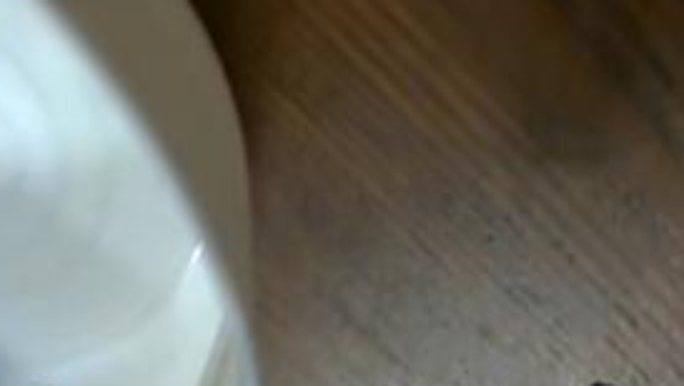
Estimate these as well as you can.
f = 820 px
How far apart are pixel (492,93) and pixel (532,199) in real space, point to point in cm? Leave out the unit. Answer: 1.7
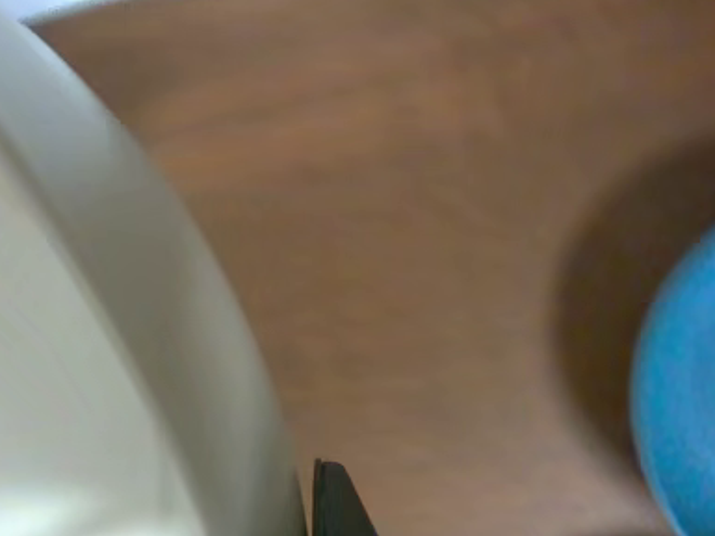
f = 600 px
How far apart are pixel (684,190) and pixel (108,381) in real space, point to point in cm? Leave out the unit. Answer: 31.0
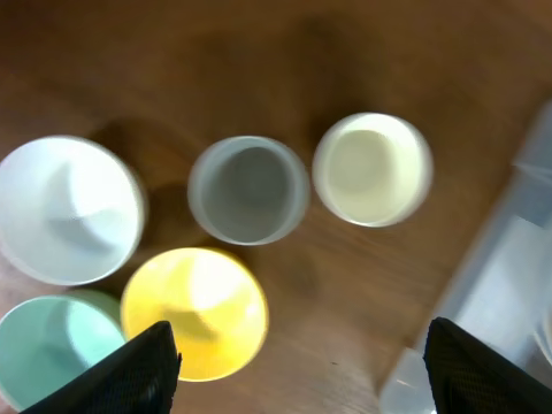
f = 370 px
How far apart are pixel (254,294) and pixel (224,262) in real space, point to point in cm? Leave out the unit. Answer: 4.2
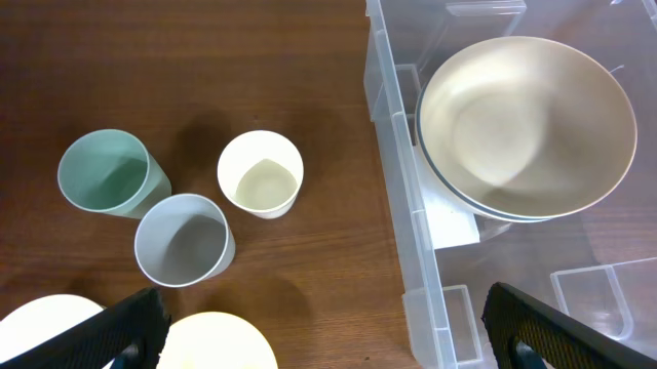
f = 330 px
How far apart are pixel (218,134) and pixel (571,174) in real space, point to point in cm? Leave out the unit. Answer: 39.8
